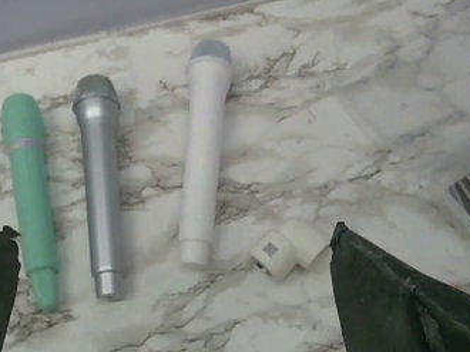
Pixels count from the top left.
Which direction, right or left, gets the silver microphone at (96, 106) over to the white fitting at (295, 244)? right
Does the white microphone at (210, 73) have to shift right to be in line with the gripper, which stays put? nope
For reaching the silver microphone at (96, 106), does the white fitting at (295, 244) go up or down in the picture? up
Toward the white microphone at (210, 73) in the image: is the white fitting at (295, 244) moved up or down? up
